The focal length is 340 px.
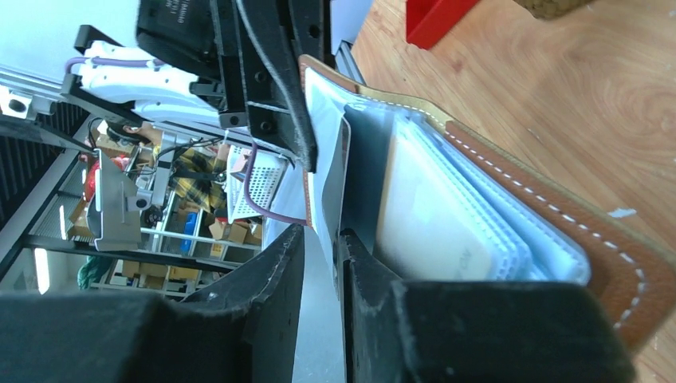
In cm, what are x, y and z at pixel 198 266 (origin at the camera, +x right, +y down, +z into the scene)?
(-178.2, 100.5, 447.9)

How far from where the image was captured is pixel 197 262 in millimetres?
4473

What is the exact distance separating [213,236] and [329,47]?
428.7cm

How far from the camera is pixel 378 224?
123mm

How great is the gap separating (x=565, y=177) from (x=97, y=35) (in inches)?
20.49

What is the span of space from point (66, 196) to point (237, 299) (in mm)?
5612

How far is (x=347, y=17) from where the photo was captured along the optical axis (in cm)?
68.3

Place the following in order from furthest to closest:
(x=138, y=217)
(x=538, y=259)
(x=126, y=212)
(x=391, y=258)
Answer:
1. (x=138, y=217)
2. (x=126, y=212)
3. (x=391, y=258)
4. (x=538, y=259)

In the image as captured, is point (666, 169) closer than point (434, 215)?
No

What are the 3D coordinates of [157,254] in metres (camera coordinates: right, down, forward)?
(-2.314, 0.853, 4.443)

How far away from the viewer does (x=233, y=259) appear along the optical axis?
4.424m

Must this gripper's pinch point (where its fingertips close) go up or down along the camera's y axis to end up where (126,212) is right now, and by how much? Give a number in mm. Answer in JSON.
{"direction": "down", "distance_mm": 38}

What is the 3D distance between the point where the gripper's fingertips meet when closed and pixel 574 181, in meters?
0.172

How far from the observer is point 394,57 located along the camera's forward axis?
48.3 centimetres

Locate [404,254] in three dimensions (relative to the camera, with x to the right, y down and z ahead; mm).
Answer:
(22, 21, 108)

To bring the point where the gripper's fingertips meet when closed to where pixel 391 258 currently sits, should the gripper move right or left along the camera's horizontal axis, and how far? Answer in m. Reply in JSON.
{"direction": "right", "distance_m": 0.025}

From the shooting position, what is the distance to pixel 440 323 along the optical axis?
3.2 centimetres

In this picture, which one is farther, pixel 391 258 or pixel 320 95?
pixel 320 95

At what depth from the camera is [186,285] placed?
4622 millimetres

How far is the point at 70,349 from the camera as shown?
30mm

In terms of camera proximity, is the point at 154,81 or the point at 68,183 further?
the point at 68,183

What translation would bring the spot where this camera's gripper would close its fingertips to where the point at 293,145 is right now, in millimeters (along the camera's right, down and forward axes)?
(-17, -43, 42)

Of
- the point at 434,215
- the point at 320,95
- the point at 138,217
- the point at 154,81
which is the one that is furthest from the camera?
the point at 138,217

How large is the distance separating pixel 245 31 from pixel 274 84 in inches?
1.32

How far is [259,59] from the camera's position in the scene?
0.204m

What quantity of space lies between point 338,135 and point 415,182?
4.2cm

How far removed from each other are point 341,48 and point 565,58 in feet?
1.780
